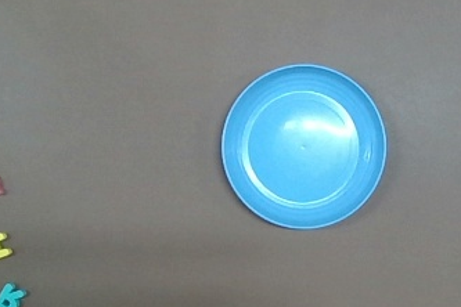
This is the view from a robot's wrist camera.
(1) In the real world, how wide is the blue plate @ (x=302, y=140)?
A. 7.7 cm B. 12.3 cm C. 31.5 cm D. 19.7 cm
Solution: D.
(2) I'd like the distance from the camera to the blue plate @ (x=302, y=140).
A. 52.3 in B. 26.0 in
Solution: B.
